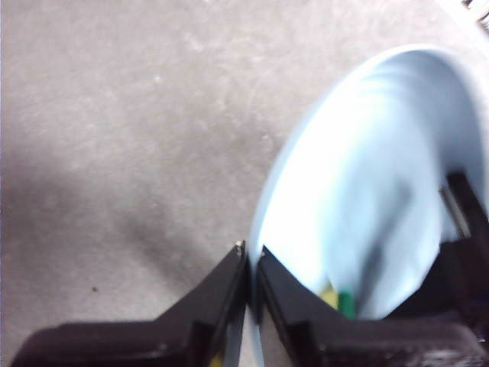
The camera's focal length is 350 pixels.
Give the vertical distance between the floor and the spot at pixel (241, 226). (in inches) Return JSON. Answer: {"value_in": 0.0}
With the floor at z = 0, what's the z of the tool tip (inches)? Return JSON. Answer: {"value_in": 6.9}
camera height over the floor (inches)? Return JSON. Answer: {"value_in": 11.6}
